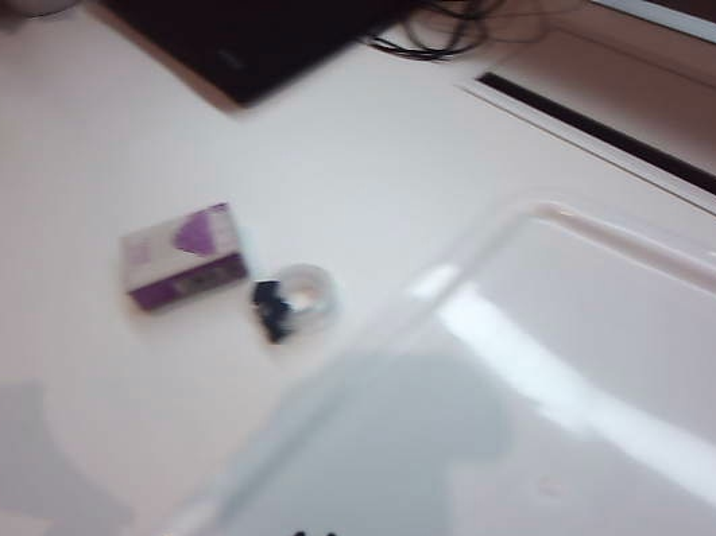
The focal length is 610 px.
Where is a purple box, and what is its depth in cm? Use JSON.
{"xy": [182, 256], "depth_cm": 39.0}
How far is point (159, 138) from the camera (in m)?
0.52
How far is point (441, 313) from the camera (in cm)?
36.3
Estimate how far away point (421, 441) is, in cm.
31.6
